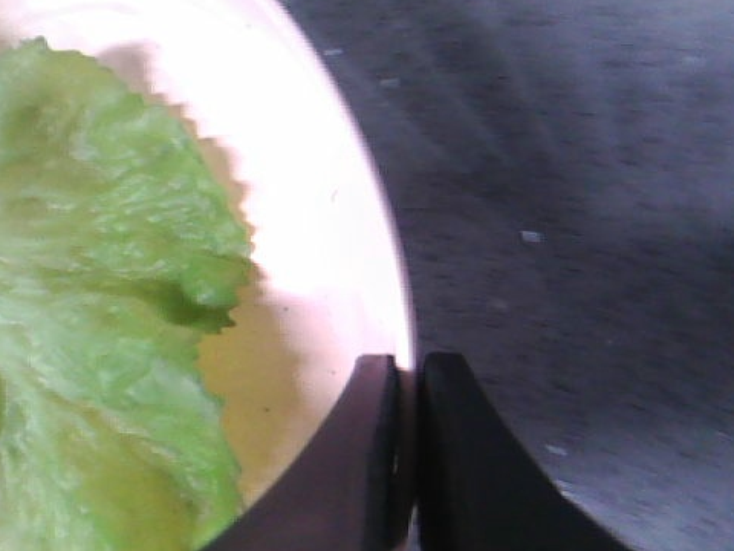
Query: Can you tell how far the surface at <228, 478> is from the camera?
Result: about 147 mm
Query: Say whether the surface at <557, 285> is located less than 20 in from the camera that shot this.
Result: yes
